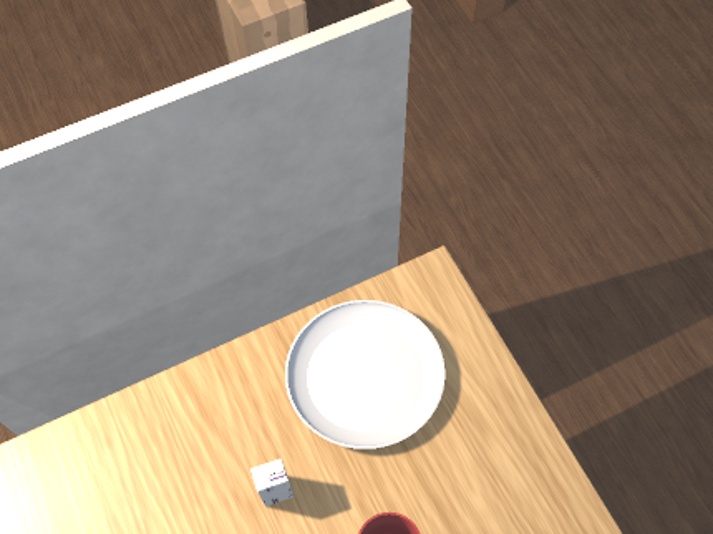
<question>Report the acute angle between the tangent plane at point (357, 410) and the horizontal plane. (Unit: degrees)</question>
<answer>roughly 0 degrees</answer>
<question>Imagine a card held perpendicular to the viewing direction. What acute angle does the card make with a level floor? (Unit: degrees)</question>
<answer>roughly 29 degrees</answer>
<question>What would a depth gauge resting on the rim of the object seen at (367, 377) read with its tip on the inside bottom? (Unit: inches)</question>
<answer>roughly 0.7 inches</answer>
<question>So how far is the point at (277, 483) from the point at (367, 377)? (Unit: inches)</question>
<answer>roughly 8.3 inches</answer>
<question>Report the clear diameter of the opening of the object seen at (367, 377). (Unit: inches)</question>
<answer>roughly 8.1 inches</answer>
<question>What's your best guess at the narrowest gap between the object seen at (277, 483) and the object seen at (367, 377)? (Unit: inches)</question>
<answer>roughly 2.4 inches</answer>
